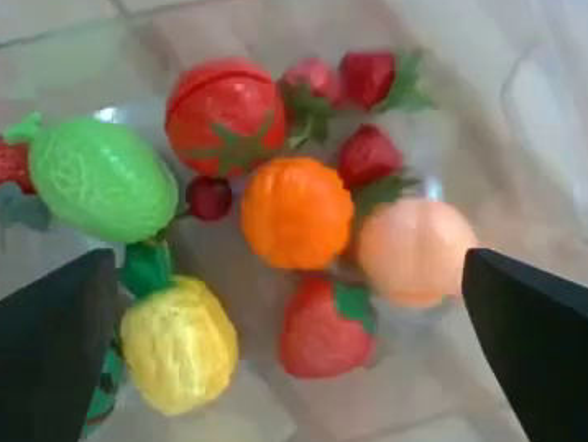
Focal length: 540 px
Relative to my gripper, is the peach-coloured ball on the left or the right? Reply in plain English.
For the peach-coloured ball, it's right.
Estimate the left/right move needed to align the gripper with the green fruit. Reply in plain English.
Roughly 7.8 centimeters to the left.
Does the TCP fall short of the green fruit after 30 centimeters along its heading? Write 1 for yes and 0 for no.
0
